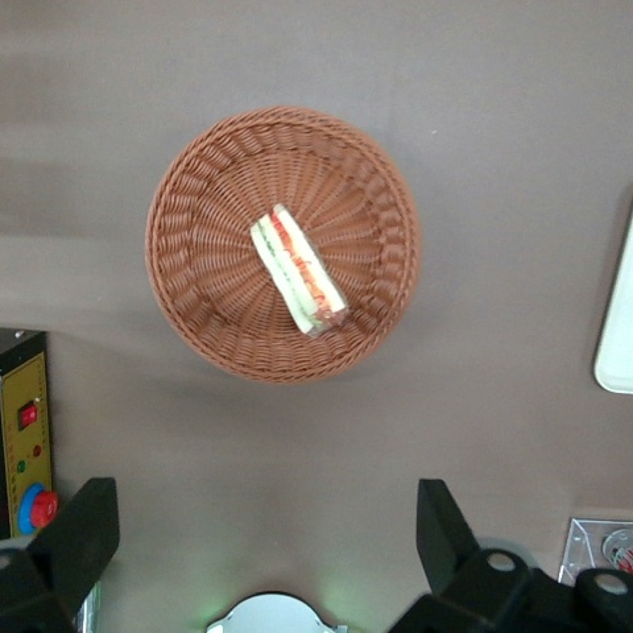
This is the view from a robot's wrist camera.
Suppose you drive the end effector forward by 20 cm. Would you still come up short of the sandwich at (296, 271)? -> yes
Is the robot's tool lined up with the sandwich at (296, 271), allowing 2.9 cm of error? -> no
